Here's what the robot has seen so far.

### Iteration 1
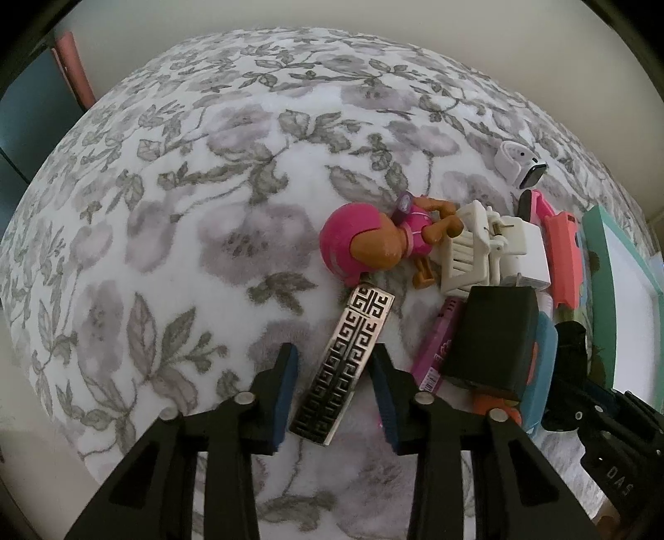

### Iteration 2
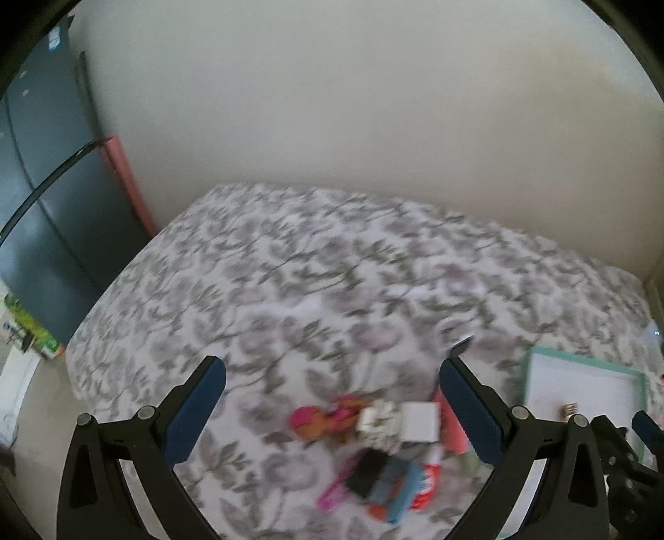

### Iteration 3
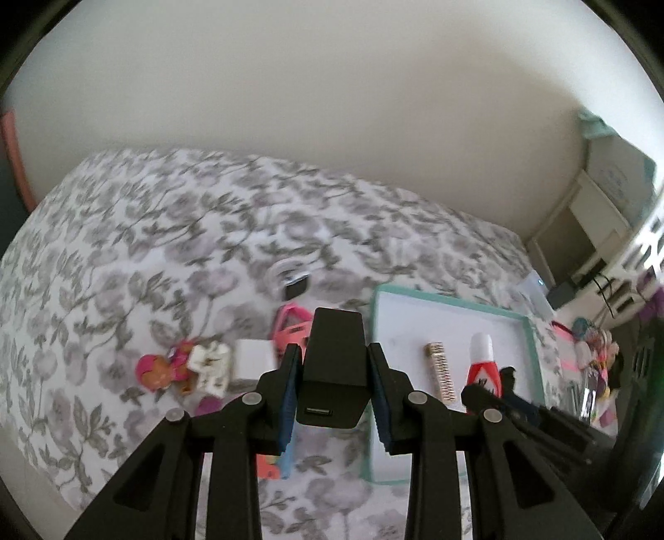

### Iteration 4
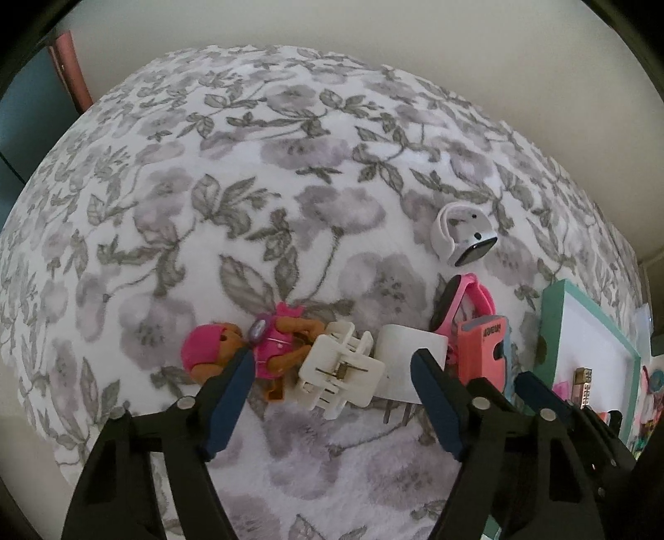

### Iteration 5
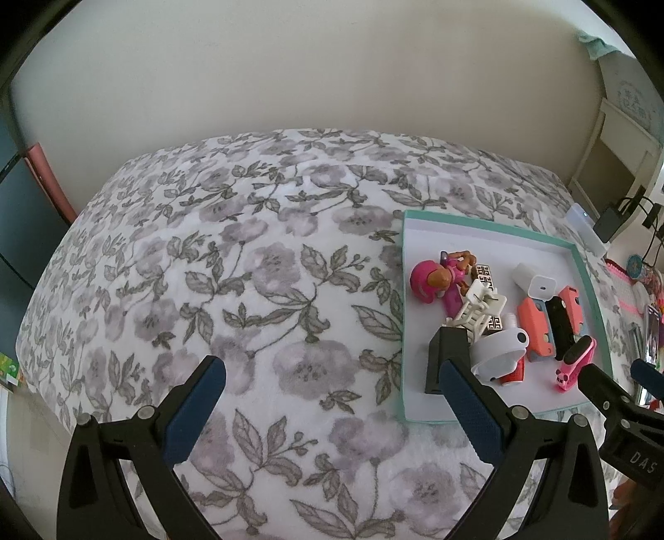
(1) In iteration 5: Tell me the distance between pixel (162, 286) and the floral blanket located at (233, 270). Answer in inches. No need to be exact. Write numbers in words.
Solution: four inches
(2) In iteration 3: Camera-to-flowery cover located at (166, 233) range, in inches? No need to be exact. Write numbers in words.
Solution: thirteen inches
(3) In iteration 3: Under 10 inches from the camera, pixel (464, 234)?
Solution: no
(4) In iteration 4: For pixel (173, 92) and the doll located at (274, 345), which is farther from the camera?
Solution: pixel (173, 92)
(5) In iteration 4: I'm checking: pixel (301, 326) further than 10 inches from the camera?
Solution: no
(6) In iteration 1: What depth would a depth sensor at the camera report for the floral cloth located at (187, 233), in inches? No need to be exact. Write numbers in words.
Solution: six inches
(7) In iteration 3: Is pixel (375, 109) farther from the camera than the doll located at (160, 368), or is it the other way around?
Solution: pixel (375, 109)
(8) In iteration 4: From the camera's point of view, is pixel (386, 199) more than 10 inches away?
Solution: no
